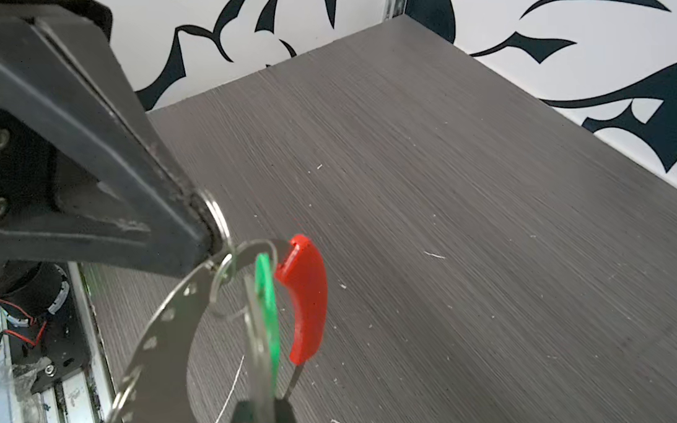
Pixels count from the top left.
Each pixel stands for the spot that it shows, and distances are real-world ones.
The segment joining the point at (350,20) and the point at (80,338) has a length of 74.5 centimetres.
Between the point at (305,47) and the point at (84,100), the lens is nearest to the point at (84,100).
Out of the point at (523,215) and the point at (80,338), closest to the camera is the point at (80,338).
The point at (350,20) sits 87.0 centimetres from the camera.
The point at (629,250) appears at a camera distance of 55.9 centimetres.
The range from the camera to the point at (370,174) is 59.3 centimetres.
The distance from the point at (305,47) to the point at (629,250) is 61.2 centimetres.
